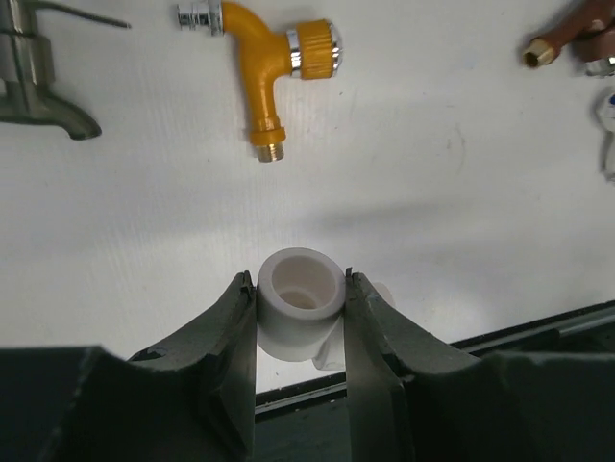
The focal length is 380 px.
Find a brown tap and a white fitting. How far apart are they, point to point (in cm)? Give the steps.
Brown tap: at (588, 26), depth ~ 32.5 cm
White fitting: at (302, 283), depth ~ 15.0 cm
Gap across the image ~ 31.7 cm
Depth gap = 32.5 - 15.0 = 17.5 cm
Distance = sqrt(gap across the image**2 + depth gap**2) = sqrt(31.7**2 + 17.5**2) = 36.2 cm
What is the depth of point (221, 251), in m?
0.315
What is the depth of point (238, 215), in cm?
30.8
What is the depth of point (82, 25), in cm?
23.3
